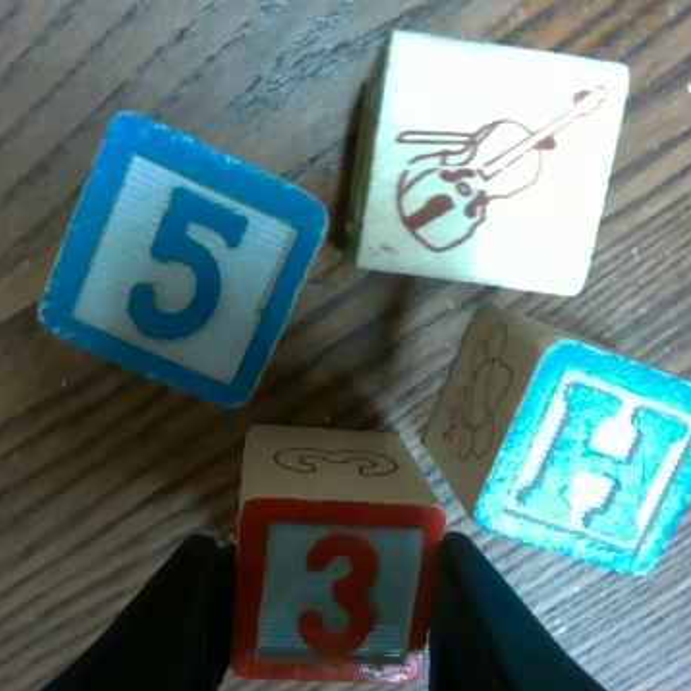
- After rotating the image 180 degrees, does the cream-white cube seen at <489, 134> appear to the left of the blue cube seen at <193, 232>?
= yes
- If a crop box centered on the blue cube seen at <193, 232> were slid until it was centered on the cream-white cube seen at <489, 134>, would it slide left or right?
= right
